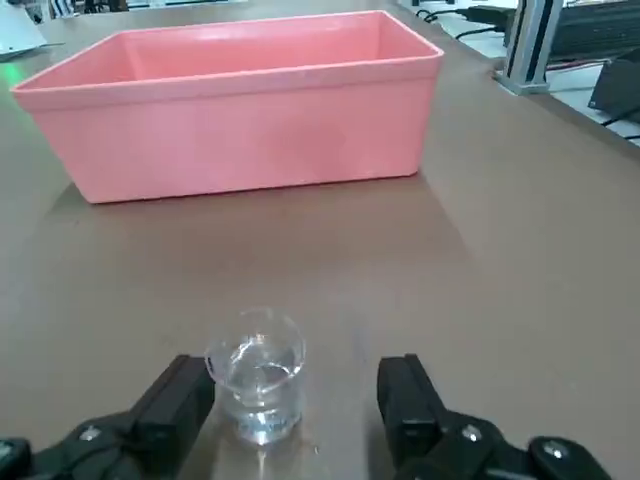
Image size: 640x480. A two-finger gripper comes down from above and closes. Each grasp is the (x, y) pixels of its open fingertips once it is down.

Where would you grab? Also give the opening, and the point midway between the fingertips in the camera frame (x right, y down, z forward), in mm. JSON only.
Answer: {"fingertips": [[261, 373], [293, 439]], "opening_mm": 38, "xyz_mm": [-22, 75, 181]}

